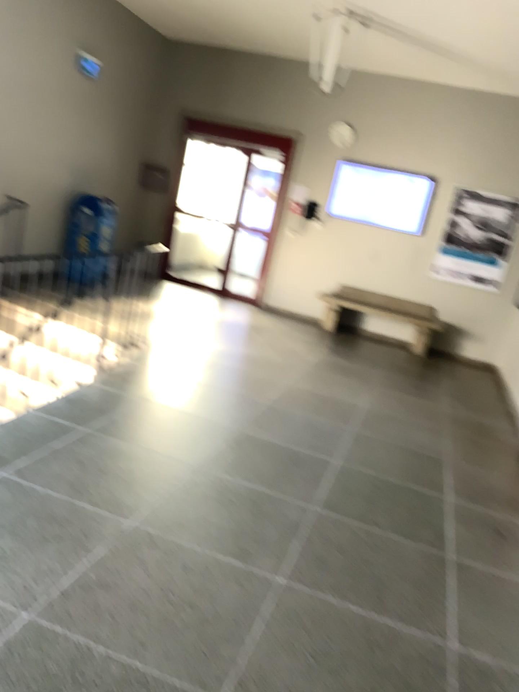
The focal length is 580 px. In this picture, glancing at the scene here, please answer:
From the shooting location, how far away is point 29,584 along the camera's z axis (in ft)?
6.71

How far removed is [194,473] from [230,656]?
1268 mm

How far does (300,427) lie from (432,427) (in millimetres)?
1313

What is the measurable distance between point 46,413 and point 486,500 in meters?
2.71

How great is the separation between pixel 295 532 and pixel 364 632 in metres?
0.63

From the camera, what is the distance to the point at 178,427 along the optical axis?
3660 millimetres

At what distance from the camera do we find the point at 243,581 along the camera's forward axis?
2.30 meters

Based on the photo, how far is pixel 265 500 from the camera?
2.97 m

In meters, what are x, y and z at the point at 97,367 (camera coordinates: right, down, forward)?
(-1.22, 0.18, 4.35)

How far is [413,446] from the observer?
14.0 ft

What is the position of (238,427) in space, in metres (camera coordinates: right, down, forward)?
(-0.15, 0.55, 3.88)

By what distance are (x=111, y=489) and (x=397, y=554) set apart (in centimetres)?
138

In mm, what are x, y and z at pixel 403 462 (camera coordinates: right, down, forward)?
(950, 791, 3900)

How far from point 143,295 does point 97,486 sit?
225 cm

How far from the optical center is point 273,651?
197 centimetres

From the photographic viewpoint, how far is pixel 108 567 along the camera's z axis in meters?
2.21

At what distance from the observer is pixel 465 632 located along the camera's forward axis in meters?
2.29

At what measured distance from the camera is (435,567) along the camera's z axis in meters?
2.70
